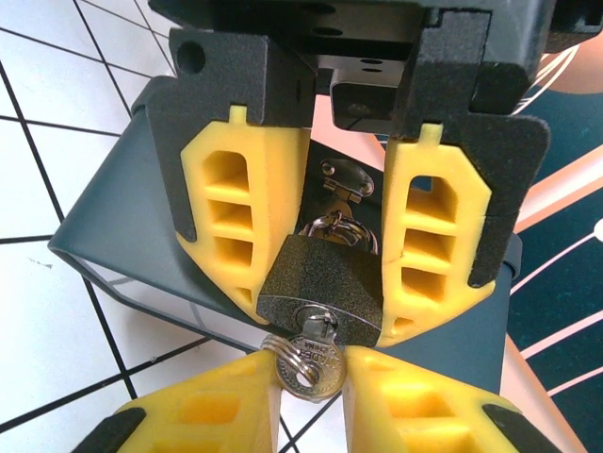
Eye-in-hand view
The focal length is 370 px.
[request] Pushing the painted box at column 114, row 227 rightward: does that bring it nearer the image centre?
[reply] yes
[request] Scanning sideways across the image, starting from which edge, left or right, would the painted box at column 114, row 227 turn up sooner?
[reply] left
